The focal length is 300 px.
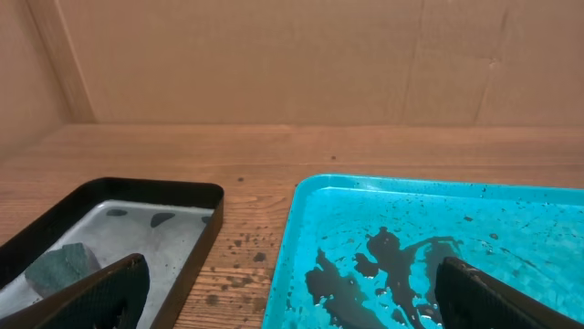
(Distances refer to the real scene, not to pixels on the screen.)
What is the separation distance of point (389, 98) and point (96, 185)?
19.68 inches

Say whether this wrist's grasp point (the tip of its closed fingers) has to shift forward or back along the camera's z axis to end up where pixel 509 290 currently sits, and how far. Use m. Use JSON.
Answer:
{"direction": "back", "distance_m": 0.025}

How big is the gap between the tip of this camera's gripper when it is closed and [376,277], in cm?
21.6

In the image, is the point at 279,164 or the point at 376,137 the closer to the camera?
the point at 279,164

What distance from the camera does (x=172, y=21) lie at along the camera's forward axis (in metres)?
0.532

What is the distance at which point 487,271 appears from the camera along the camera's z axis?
0.283 meters

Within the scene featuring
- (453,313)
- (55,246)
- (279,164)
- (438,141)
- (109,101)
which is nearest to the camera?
(453,313)

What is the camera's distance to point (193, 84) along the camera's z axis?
1.927 ft

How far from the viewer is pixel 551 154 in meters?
0.473

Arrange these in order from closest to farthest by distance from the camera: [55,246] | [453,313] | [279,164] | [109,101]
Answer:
[453,313]
[55,246]
[279,164]
[109,101]

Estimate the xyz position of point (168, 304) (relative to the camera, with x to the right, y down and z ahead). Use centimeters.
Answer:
(-10.2, 11.3, 24.0)

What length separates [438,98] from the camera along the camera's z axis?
0.560 meters

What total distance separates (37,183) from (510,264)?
628 millimetres

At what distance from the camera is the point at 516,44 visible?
1.651 ft

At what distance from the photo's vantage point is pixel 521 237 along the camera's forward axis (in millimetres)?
320

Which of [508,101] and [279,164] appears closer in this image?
[279,164]

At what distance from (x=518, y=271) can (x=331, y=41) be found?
0.431 metres

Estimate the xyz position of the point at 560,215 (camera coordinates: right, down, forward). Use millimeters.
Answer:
(319, 59, 349)

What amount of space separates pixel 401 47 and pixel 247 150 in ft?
1.074

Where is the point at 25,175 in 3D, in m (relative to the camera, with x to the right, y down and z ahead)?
(-0.429, 0.015, 0.470)

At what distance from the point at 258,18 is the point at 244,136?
8.33 inches

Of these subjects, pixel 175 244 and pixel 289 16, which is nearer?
pixel 175 244

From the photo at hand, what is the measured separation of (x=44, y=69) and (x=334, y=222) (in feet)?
2.147

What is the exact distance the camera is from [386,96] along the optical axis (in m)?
0.566

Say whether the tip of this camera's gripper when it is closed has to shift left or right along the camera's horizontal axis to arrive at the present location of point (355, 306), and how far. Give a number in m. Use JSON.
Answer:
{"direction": "right", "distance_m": 0.055}

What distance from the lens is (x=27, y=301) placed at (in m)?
0.267

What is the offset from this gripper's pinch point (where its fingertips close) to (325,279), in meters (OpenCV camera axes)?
(0.032, 0.075, 0.187)
